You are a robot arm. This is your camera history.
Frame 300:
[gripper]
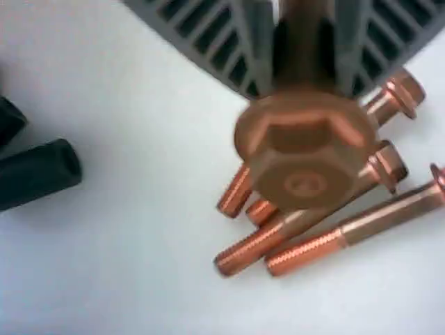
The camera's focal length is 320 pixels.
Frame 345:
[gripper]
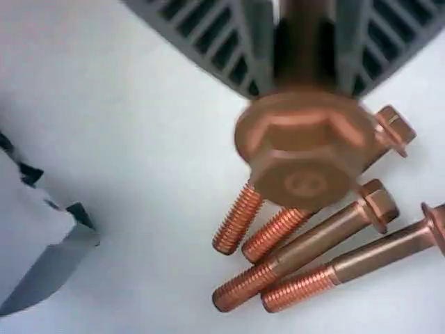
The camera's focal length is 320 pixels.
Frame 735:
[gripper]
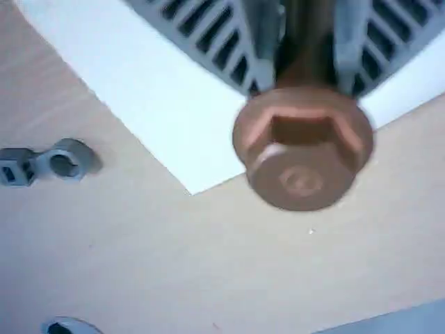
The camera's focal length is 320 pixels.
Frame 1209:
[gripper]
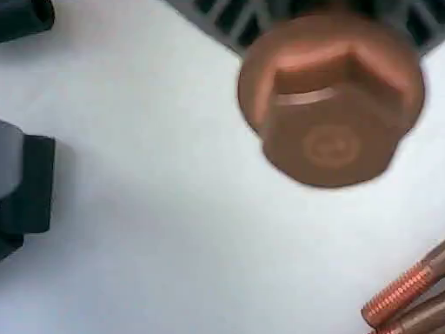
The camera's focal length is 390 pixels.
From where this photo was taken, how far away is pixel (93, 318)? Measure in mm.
About 278 mm.

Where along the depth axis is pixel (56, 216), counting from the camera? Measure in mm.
About 271 mm.

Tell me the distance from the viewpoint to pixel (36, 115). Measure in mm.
About 265 mm.

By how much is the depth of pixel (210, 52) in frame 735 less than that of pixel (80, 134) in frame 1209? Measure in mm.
195 mm.

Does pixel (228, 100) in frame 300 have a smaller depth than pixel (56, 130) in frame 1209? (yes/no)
Yes.

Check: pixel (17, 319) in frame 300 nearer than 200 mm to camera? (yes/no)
No.

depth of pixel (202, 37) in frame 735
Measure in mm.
About 75 mm.

